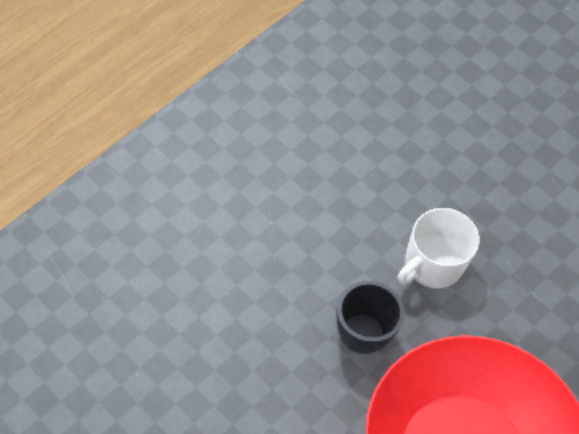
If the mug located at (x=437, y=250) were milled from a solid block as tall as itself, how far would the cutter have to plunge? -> 55 millimeters
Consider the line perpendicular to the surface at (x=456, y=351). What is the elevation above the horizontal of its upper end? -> 31 degrees
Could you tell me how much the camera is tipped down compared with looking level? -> 59 degrees
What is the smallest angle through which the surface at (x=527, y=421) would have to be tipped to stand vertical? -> 45 degrees
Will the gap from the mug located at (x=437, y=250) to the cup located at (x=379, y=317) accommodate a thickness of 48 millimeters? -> No
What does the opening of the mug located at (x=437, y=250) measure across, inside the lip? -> 71 millimeters
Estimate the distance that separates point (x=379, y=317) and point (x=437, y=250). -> 115 millimeters
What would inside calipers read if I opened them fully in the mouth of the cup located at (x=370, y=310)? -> 63 millimeters
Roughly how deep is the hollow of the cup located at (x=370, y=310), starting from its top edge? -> 59 millimeters
